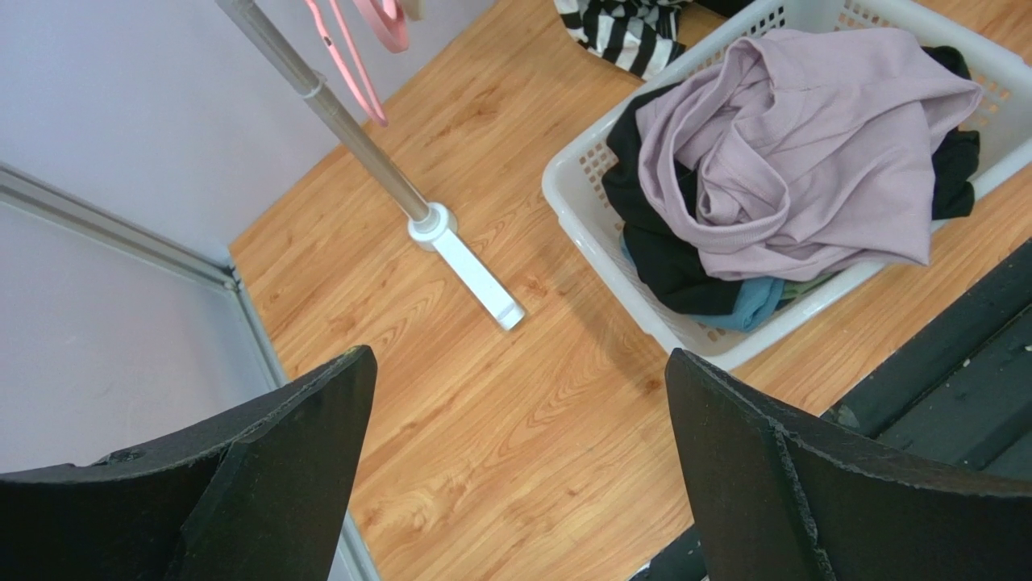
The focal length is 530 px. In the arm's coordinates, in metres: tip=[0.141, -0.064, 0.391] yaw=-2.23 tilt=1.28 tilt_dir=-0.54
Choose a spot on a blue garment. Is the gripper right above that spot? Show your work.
Blue garment: pixel (761, 291)
Spot straight below the gripper: (672, 463)
Offset right in the picture ≈ 0.091 m
Offset up in the picture ≈ 0.122 m
Picture right, in the arm's axes = (cos(yaw), sin(yaw)) = (cos(-2.23), sin(-2.23)) = (-0.612, -0.790)
Picture up, in the arm's axes = (-sin(yaw), cos(yaw)) = (0.790, -0.612)
Move = offset right × picture right + offset up × picture up = 0.091 × (-0.612, -0.790) + 0.122 × (0.790, -0.612) = (0.041, -0.147) m
Target = tip + move = (0.141, -0.064) + (0.041, -0.147) = (0.182, -0.211) m
Length of the move = √(0.041² + (-0.147)²) = 0.153 m
Lined up (within 0.02 m)? 0.153 ≥ 0.02, so no
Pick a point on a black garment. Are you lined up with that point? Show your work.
Black garment: pixel (693, 293)
Spot straight below the gripper: (672, 463)
Offset right in the picture ≈ 0.040 m
Offset up in the picture ≈ 0.128 m
Picture right, in the arm's axes = (cos(yaw), sin(yaw)) = (cos(-2.23), sin(-2.23)) = (-0.612, -0.790)
Picture up, in the arm's axes = (-sin(yaw), cos(yaw)) = (0.790, -0.612)
Move = offset right × picture right + offset up × picture up = 0.040 × (-0.612, -0.790) + 0.128 × (0.790, -0.612) = (0.077, -0.110) m
Target = tip + move = (0.141, -0.064) + (0.077, -0.110) = (0.218, -0.174) m
Length of the move = √(0.077² + (-0.110)²) = 0.134 m
Lined up (within 0.02 m)? 0.134 ≥ 0.02, so no
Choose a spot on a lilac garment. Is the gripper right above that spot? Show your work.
Lilac garment: pixel (808, 126)
Spot straight below the gripper: (672, 463)
Offset right in the picture ≈ 0.140 m
Offset up in the picture ≈ 0.232 m
Picture right, in the arm's axes = (cos(yaw), sin(yaw)) = (cos(-2.23), sin(-2.23)) = (-0.612, -0.790)
Picture up, in the arm's axes = (-sin(yaw), cos(yaw)) = (0.790, -0.612)
Move = offset right × picture right + offset up × picture up = 0.140 × (-0.612, -0.790) + 0.232 × (0.790, -0.612) = (0.098, -0.253) m
Target = tip + move = (0.141, -0.064) + (0.098, -0.253) = (0.239, -0.317) m
Length of the move = √(0.098² + (-0.253)²) = 0.271 m
Lined up (within 0.02 m)? 0.271 ≥ 0.02, so no
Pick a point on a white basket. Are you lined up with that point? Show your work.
White basket: pixel (571, 182)
Spot straight below the gripper: (672, 463)
Offset right in the picture ≈ -0.065 m
Offset up in the picture ≈ 0.265 m
Picture right, in the arm's axes = (cos(yaw), sin(yaw)) = (cos(-2.23), sin(-2.23)) = (-0.612, -0.790)
Picture up, in the arm's axes = (-sin(yaw), cos(yaw)) = (0.790, -0.612)
Move = offset right × picture right + offset up × picture up = -0.065 × (-0.612, -0.790) + 0.265 × (0.790, -0.612) = (0.249, -0.111) m
Target = tip + move = (0.141, -0.064) + (0.249, -0.111) = (0.390, -0.175) m
Length of the move = √(0.249² + (-0.111)²) = 0.273 m
Lined up (within 0.02 m)? 0.273 ≥ 0.02, so no
